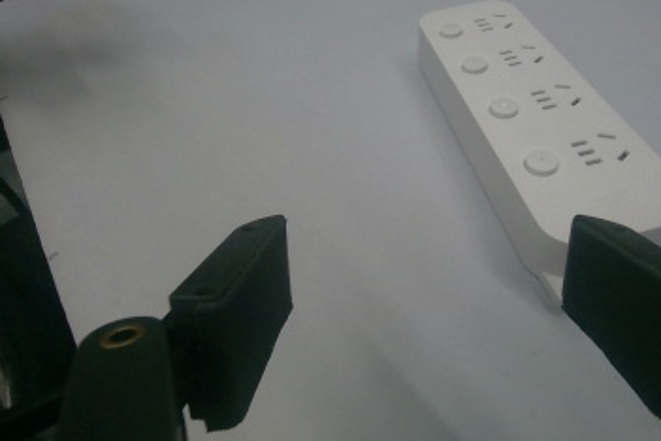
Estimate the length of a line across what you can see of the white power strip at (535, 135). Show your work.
Real span ≈ 7.2 cm
Endpoints: (473, 169), (603, 100)
Apparent span = √((603 − 473)² + (169 − 100)²) = 147 px
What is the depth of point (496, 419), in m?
0.15
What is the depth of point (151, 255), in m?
0.21
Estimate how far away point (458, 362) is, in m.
0.16
